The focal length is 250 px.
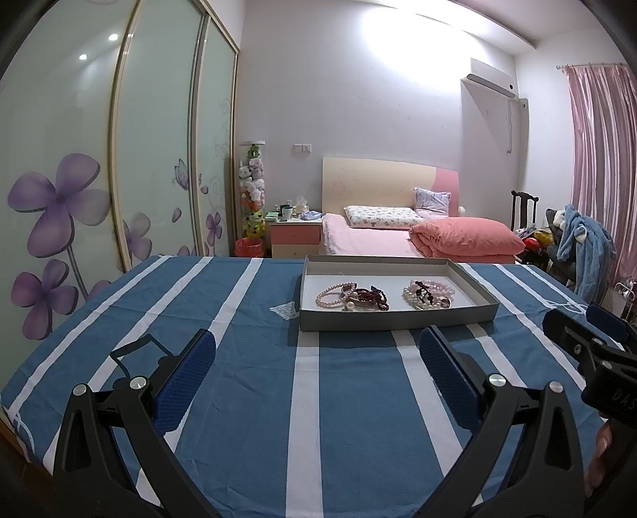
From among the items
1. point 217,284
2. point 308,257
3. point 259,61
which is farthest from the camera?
point 259,61

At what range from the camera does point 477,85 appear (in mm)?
1906

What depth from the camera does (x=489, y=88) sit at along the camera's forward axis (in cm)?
189.0

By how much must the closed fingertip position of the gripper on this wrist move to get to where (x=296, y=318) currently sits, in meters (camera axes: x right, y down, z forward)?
(-0.031, 0.053, 0.227)

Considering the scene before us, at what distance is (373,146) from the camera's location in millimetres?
2204

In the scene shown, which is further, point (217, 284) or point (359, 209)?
point (359, 209)

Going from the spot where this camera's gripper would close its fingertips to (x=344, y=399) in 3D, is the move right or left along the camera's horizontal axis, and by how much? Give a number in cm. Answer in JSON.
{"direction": "right", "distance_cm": 2.7}

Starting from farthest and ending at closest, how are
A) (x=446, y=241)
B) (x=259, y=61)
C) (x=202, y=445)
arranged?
(x=259, y=61)
(x=446, y=241)
(x=202, y=445)

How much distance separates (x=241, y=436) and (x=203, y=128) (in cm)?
185.7

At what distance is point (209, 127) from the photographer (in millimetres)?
1559

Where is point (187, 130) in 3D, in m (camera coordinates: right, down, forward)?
(-0.849, -0.835, 1.282)

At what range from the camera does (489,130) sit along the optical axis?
2.109 m

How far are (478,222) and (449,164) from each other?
1268mm

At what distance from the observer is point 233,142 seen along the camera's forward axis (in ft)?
6.966

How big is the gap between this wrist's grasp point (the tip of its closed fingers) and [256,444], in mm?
143

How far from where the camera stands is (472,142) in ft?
7.126

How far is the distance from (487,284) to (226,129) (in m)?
2.283

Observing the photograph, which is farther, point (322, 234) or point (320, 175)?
point (320, 175)

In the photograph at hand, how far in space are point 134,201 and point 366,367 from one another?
1149 mm

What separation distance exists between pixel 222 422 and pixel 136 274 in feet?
1.467

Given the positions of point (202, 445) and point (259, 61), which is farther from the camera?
point (259, 61)

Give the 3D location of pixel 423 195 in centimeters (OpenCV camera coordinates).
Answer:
(103.7, -62.7, 221.8)

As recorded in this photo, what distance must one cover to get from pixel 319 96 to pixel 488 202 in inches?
89.34

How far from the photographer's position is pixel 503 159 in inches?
87.58

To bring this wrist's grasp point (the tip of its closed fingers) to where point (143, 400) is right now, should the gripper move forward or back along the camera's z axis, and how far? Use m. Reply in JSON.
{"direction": "back", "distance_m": 0.080}

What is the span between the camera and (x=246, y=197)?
215.6 cm

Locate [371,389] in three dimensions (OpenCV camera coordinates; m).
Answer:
(0.057, 0.139, 0.233)
